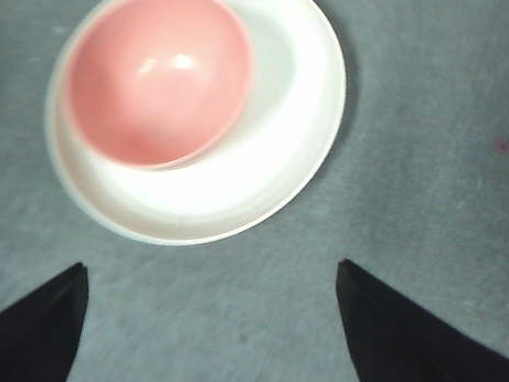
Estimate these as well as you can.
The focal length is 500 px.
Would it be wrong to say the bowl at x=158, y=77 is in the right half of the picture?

yes

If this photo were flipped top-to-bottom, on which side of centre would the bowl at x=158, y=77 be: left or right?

left

